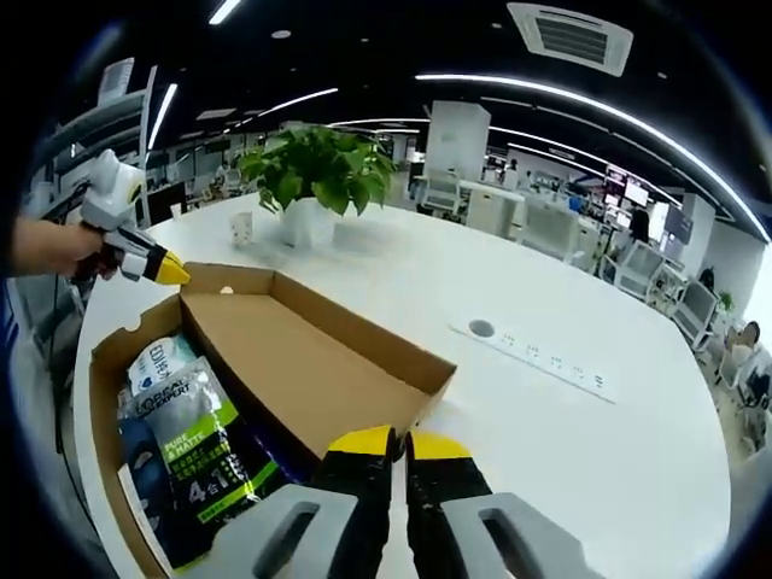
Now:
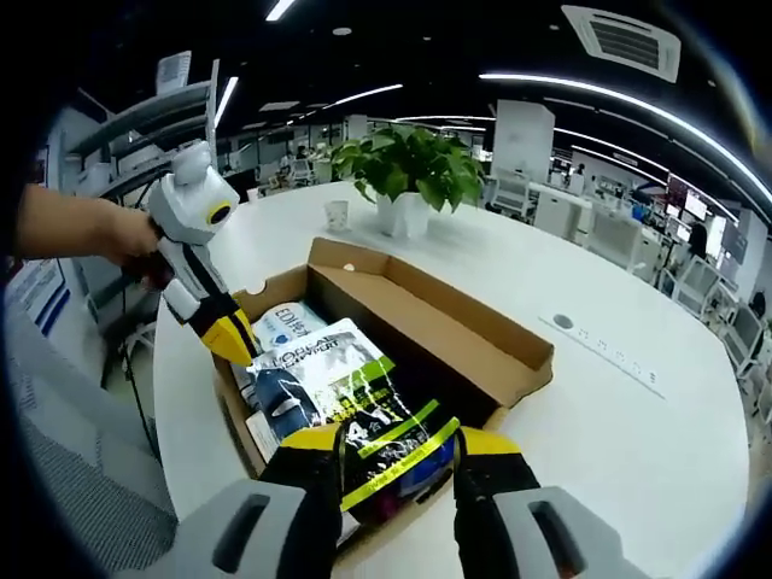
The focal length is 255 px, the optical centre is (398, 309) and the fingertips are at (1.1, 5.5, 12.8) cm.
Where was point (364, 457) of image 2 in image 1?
[204, 522]
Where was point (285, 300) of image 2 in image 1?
[161, 335]
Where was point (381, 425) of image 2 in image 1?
[219, 487]
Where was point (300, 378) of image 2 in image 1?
[155, 428]
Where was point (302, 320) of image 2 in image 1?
[167, 359]
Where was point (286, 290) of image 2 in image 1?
[161, 324]
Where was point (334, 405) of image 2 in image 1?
[179, 461]
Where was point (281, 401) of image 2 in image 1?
[139, 453]
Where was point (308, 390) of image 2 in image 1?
[159, 442]
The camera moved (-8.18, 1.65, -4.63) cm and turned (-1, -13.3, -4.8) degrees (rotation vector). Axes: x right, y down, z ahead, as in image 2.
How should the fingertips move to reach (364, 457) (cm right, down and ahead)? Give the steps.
Same point in image 1: (204, 522)
Lens distortion: too large to triangulate
Estimated depth ~ 14.8 cm
Right of the camera ~ -2.2 cm
Down from the camera ~ 9.9 cm
Offset = (right, down, depth) - fingertips = (-2.2, 9.9, 14.8) - (1.1, 5.5, 12.8) = (-3.3, 4.4, 2.0) cm
Between the fingers? no
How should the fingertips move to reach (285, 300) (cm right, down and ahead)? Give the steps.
Same point in image 1: (161, 335)
Lens distortion: too large to triangulate
Estimated depth ~ 31.6 cm
Right of the camera ~ -15.1 cm
Down from the camera ~ -1.1 cm
Offset = (right, down, depth) - fingertips = (-15.1, -1.1, 31.6) - (1.1, 5.5, 12.8) = (-16.2, -6.6, 18.8) cm
Between the fingers? no
